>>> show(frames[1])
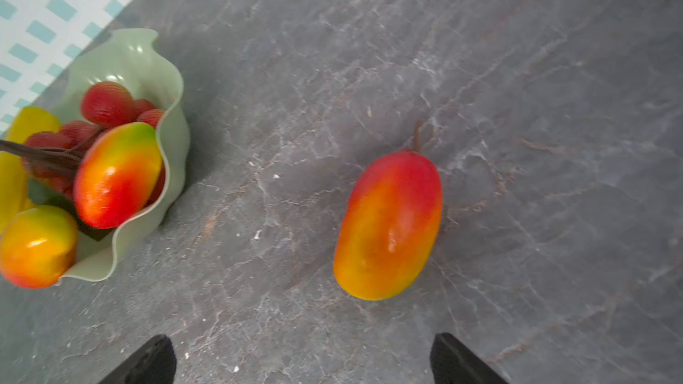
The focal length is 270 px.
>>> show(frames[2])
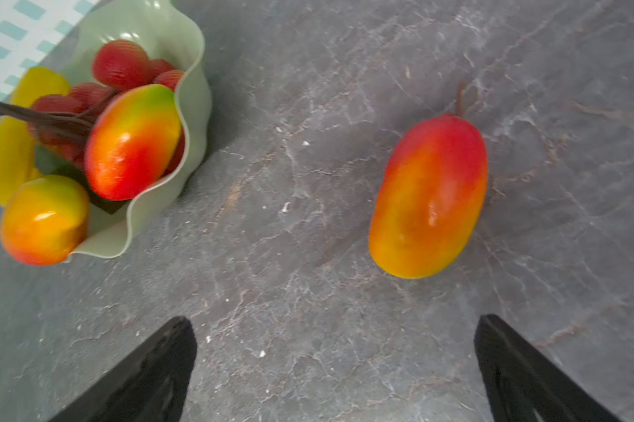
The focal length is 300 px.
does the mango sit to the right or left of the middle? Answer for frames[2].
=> left
